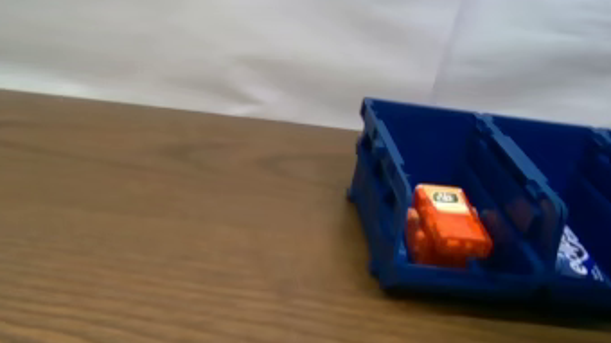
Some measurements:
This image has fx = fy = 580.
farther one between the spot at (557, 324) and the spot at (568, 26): The spot at (568, 26)
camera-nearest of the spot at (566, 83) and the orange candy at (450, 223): The orange candy at (450, 223)
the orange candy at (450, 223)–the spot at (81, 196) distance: 27.1 centimeters
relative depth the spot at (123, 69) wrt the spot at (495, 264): 16.2 centimeters
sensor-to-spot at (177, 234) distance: 41.3 centimeters
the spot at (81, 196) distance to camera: 43.2 centimeters
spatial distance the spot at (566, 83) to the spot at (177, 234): 44.9 centimeters
